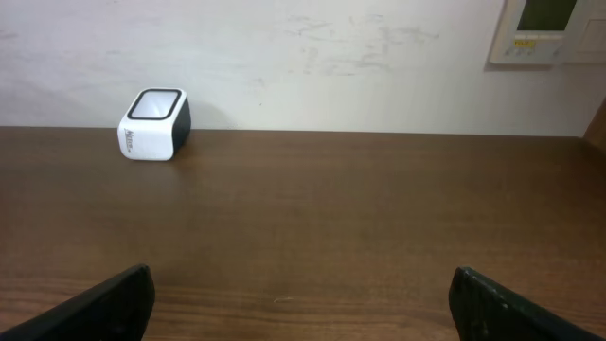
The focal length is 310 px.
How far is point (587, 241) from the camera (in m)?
0.36
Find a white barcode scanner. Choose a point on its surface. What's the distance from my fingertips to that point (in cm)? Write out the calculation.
Where the fingertips would meet: pixel (299, 282), depth ≈ 9.5 cm
White barcode scanner: pixel (154, 127), depth ≈ 48.5 cm
Forward = object depth − fingertip depth = 48.5 − 9.5 = 39.0 cm
Right of the fingertips ≈ -23.0 cm
Down from the fingertips ≈ -10.1 cm
Straight-line distance = √(forward² + right² + down²) = √(39.0² + (-23.0)² + (-10.1)²) = 46.4 cm
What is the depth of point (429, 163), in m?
0.52
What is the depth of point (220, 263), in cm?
31.9
